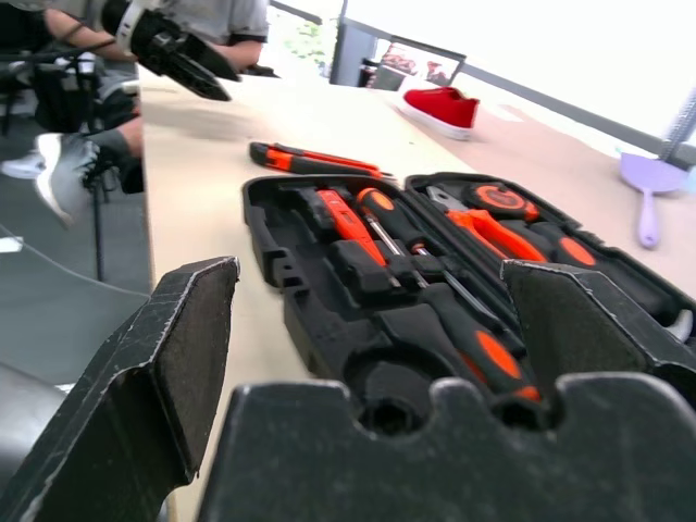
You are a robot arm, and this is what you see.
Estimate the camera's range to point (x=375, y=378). 21.4 cm.
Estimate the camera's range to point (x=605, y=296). 6.9 cm.
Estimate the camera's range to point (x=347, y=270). 28.4 cm.
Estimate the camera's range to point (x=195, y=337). 7.2 cm.
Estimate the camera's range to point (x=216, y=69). 48.5 cm.
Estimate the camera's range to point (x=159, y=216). 32.8 cm.
